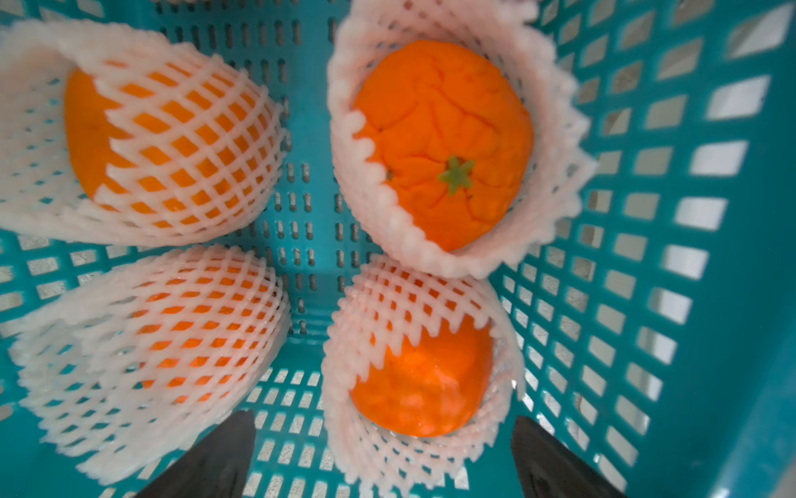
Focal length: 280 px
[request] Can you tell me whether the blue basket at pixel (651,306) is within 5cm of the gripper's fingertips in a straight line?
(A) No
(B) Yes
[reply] (A)
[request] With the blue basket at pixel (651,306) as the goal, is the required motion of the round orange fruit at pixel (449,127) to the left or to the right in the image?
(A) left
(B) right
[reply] (B)
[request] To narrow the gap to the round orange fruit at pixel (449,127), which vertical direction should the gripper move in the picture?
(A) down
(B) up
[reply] (B)
